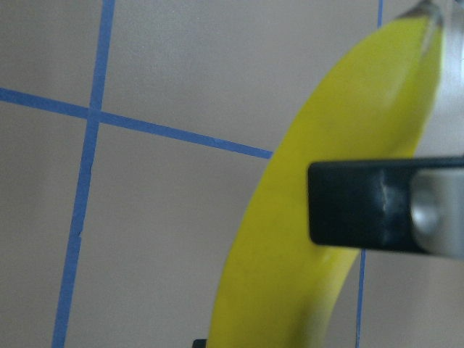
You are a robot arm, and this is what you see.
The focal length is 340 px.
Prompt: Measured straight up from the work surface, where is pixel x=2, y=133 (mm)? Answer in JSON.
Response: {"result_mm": 0}

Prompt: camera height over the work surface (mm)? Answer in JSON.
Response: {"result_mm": 311}

